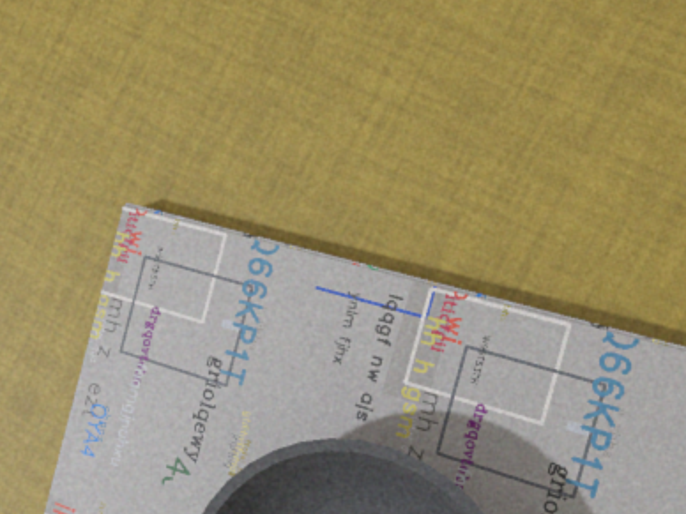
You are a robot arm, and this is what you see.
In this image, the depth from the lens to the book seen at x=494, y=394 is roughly 21.8 centimeters.
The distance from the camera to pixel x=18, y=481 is 25.8 centimeters.
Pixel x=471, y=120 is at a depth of 23.6 centimeters.
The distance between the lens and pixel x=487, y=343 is 21.9 centimeters.
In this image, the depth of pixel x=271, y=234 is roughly 24.6 centimeters.
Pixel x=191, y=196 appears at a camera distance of 25.3 centimeters.
